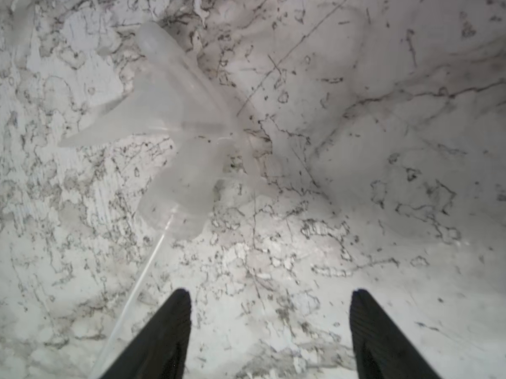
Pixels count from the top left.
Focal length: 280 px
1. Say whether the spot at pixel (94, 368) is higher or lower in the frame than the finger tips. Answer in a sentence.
In the frame, the spot at pixel (94, 368) appears lower than the finger tips.
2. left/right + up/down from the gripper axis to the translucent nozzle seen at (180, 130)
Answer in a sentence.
To line the gripper up with the translucent nozzle seen at (180, 130) in its own frame, it should move 50 millimetres left and 30 millimetres up.
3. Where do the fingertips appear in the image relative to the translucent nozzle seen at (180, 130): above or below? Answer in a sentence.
The fingertips appear below the translucent nozzle seen at (180, 130) in the image.
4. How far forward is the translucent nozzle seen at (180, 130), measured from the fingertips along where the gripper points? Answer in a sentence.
Moving straight along its axis, the tool tip reaches the level of the translucent nozzle seen at (180, 130) after 73 millimetres.
